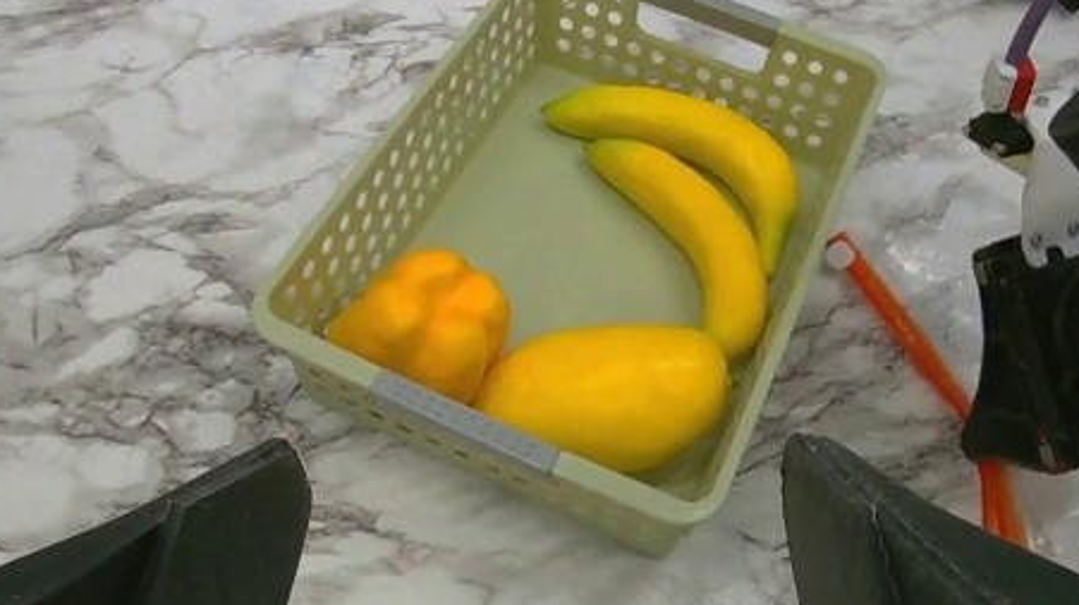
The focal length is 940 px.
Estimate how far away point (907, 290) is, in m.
0.52
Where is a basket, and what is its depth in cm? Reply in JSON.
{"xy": [465, 173], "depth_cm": 53.2}
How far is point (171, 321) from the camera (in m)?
0.47
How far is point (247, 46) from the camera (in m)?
0.58
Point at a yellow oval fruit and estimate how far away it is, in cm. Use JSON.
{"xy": [623, 398], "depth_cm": 40.5}
